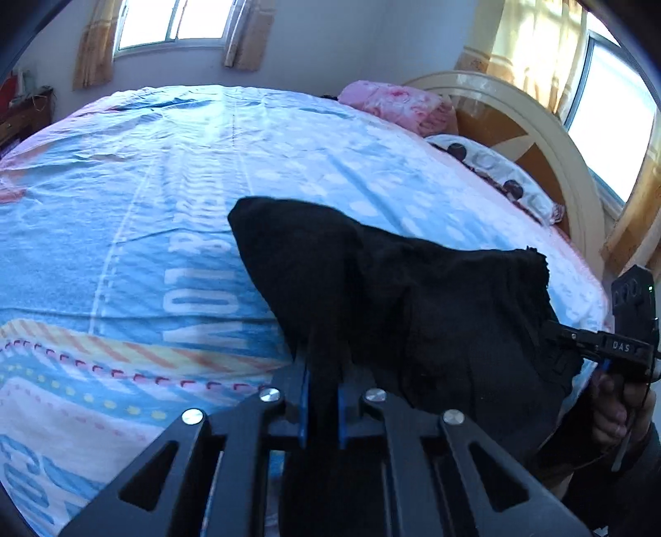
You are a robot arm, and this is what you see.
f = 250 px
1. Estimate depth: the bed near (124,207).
about 173 mm
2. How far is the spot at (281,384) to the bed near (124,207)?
about 216 mm
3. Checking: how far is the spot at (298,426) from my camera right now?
about 68 mm
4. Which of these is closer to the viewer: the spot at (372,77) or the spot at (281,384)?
the spot at (281,384)
